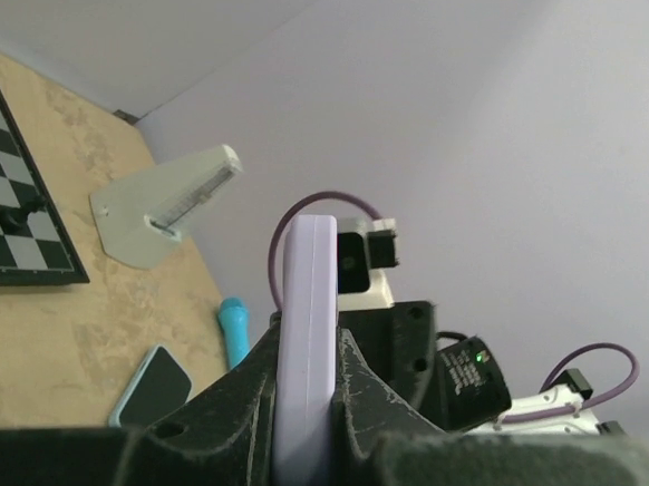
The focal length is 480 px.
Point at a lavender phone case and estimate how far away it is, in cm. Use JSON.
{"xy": [309, 288], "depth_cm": 10.4}
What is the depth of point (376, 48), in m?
0.885
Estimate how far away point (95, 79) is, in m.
0.806
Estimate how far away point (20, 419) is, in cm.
38.2
